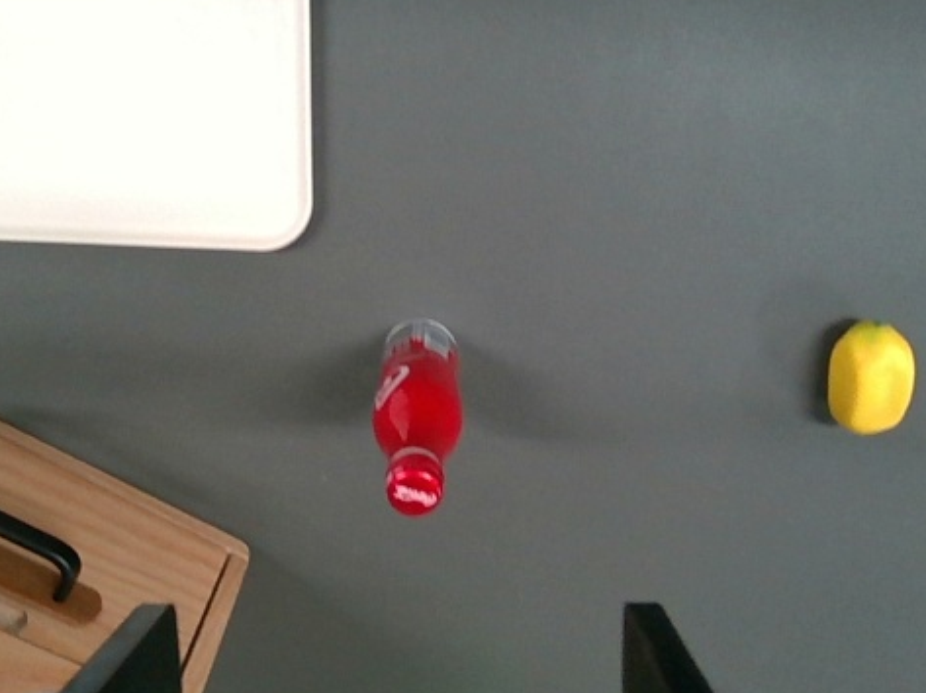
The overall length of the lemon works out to 7.8 centimeters.
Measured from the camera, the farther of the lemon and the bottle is the lemon.
